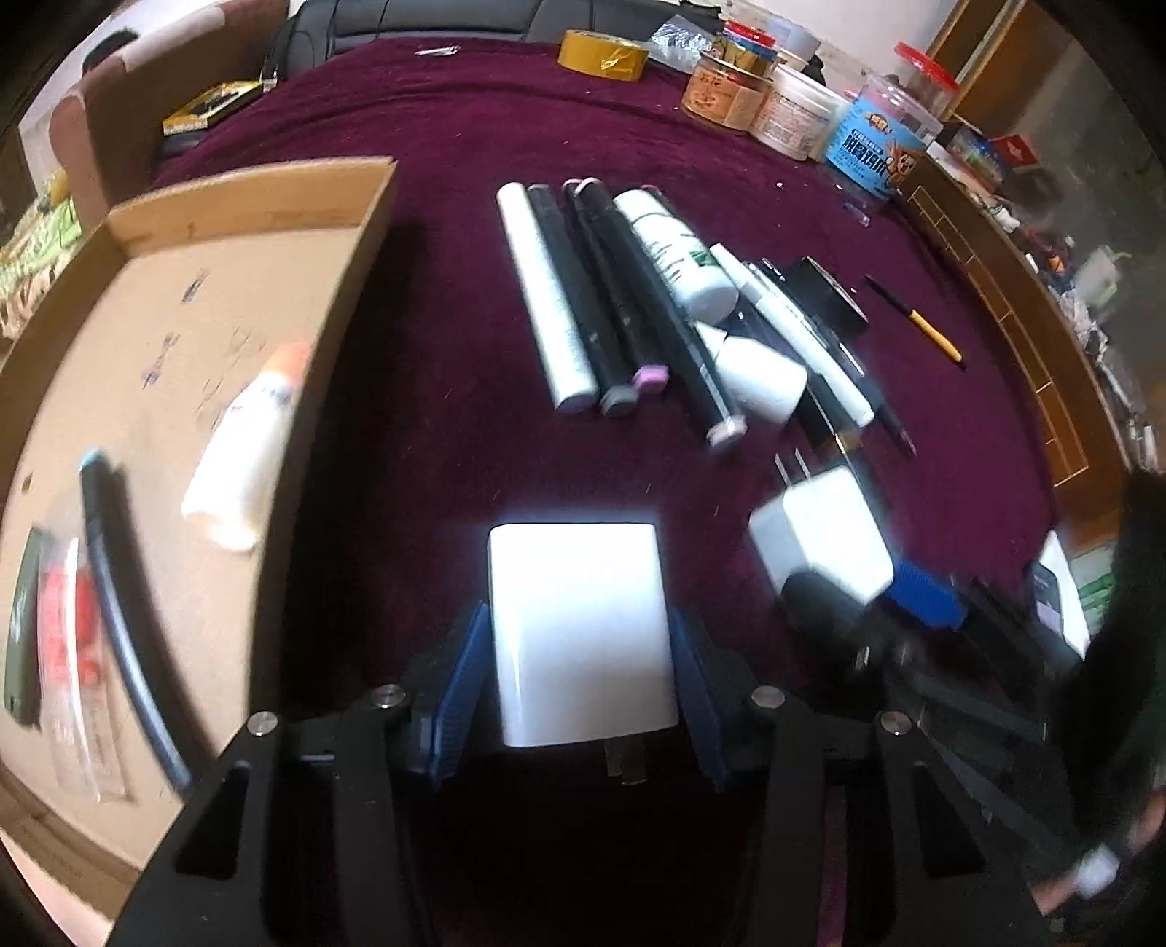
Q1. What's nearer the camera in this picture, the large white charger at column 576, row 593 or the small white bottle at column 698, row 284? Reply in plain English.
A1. The large white charger is the nearer one.

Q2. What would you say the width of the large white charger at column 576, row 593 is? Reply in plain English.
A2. Close to 4.4 centimetres.

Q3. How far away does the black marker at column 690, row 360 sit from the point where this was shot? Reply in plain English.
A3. Somewhere near 15.6 centimetres.

